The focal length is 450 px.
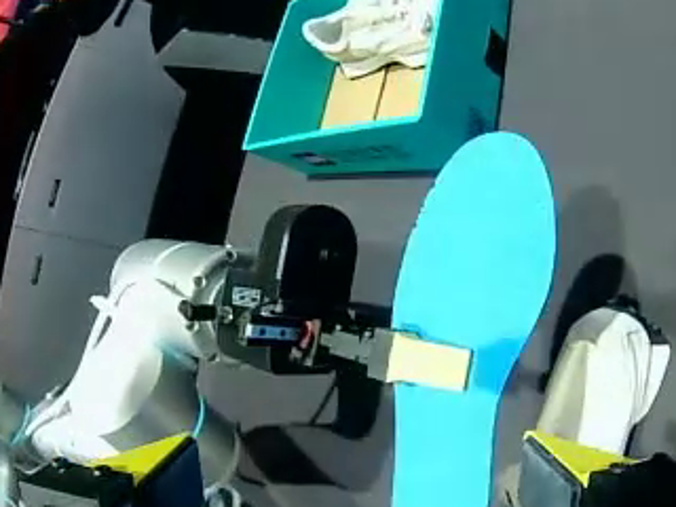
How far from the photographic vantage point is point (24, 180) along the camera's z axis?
6.296 feet

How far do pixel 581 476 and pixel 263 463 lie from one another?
760 millimetres

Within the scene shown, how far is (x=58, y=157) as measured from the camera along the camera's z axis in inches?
79.46

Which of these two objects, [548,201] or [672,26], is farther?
[672,26]

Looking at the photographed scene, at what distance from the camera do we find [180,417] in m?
0.349

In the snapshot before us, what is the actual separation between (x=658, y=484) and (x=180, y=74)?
2.784m

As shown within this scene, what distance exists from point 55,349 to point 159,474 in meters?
2.580

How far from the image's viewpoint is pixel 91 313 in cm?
223.6

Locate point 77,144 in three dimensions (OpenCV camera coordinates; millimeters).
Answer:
(-1411, -607, 2082)

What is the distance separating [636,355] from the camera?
28.4 cm

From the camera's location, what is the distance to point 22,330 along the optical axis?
1966 mm

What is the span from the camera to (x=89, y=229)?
7.180 feet

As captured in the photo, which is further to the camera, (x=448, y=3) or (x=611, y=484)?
(x=448, y=3)

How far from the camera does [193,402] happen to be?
369 millimetres

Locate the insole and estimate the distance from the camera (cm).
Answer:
(467,322), 22.5 cm

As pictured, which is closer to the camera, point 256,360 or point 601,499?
point 601,499

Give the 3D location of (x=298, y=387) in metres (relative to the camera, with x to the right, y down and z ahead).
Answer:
(-0.064, 0.215, 0.697)

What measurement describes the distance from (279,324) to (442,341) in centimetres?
9.0
